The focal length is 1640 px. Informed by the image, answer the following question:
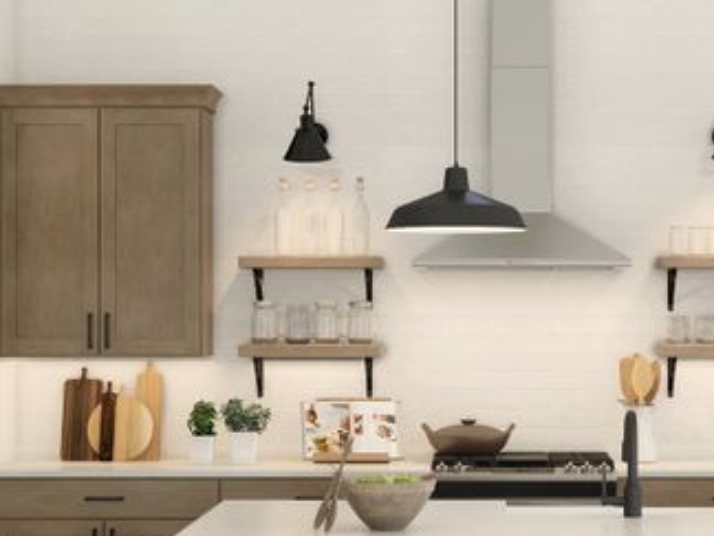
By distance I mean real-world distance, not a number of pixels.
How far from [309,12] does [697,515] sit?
3268 mm

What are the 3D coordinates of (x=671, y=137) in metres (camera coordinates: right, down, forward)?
(1.41, -0.58, 7.32)

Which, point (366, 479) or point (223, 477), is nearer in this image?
point (366, 479)

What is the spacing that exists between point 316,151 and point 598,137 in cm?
139

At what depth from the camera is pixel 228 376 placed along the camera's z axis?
24.5 ft

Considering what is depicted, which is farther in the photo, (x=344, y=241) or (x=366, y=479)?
(x=344, y=241)

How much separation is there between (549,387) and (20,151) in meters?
2.51

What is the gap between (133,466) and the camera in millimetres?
6939

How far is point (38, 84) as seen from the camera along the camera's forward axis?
7.28 m

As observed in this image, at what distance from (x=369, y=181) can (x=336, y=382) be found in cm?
91

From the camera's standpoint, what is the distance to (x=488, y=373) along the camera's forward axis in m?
7.35

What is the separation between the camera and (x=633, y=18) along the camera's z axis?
7.36 m

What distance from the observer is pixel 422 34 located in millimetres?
7416

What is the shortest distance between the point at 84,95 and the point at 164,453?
5.32ft

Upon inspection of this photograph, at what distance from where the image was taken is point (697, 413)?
7274mm

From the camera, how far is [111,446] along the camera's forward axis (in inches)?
285

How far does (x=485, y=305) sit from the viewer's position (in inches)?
290

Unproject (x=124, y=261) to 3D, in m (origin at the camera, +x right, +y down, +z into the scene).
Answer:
(-0.99, -0.03, 7.15)

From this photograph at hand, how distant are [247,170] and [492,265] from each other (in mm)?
1232

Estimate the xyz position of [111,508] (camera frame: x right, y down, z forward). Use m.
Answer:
(-1.01, 0.99, 6.86)
